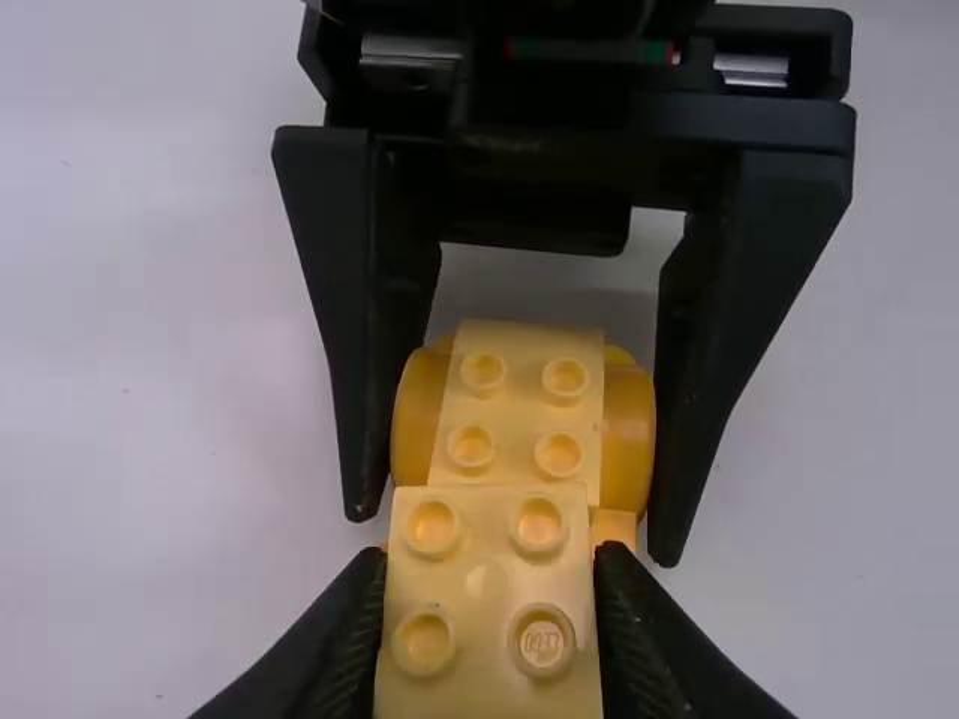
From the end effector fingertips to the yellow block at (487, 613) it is 1 centimetre.
